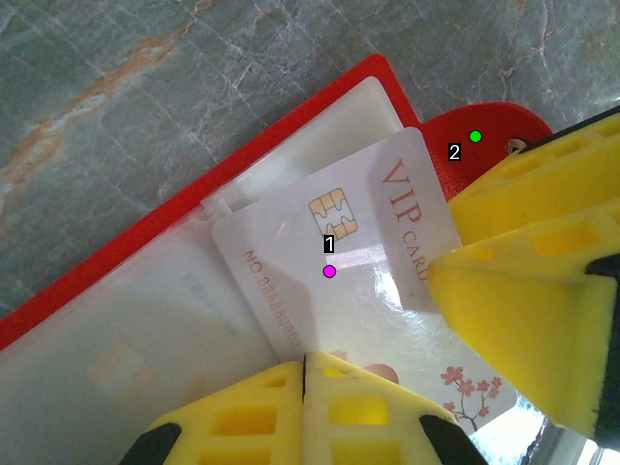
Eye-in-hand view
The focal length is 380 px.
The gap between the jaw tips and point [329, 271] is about 0.026m.
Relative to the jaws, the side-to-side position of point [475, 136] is 0.058m right.
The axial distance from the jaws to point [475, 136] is 0.068m.
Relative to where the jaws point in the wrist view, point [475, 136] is 0.045m up.
